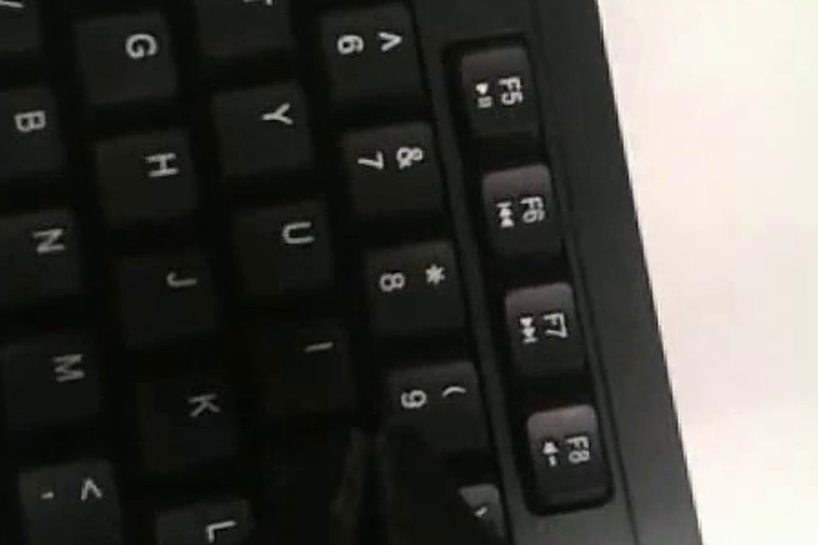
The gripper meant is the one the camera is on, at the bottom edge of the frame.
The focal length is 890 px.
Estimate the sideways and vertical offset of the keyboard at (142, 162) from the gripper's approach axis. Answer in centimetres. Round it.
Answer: left: 3 cm; up: 4 cm
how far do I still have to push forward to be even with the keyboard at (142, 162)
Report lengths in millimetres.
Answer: 38 mm
